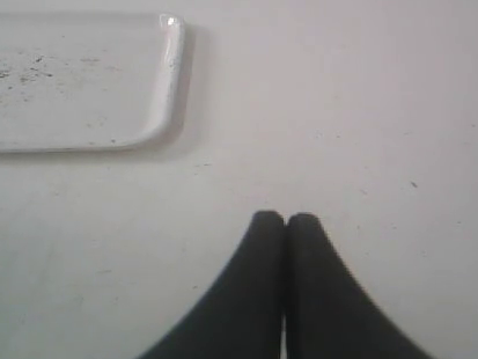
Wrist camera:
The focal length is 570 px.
do i go right to grab the tray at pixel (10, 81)?
(A) Yes
(B) No

B

Range to the tray?
(A) 44.6 cm
(B) 20.9 cm
(C) 30.5 cm

A

